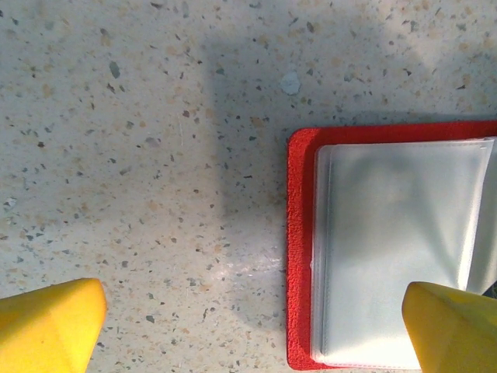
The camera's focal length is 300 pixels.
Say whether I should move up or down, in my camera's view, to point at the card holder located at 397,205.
Going by the hand-eye camera, the hand must shift toward the card holder located at 397,205 up.

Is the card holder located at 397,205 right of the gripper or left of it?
To center on the card holder located at 397,205, the arm must translate right.

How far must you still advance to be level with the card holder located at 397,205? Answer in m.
The fingertips would draw even with the card holder located at 397,205 after a forward move of 0.030 meters.

